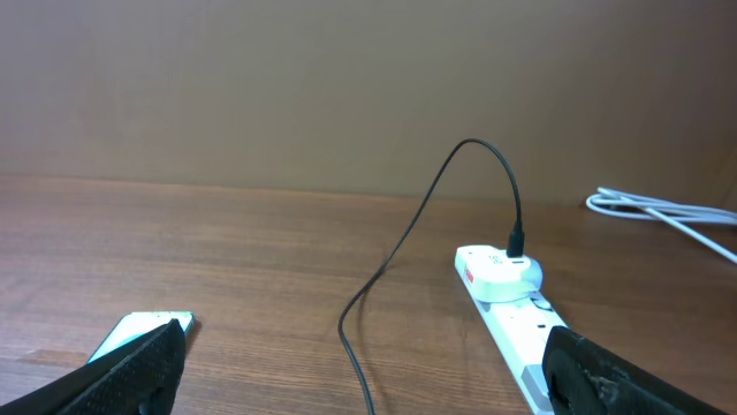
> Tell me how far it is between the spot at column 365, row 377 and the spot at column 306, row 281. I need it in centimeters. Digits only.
14.3
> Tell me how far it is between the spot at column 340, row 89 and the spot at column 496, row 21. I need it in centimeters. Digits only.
24.1
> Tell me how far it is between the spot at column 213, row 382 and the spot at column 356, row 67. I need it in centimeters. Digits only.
44.9
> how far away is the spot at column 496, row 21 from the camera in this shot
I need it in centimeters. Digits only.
51.5
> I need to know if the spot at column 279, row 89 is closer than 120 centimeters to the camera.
Yep
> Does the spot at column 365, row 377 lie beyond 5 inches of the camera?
Yep
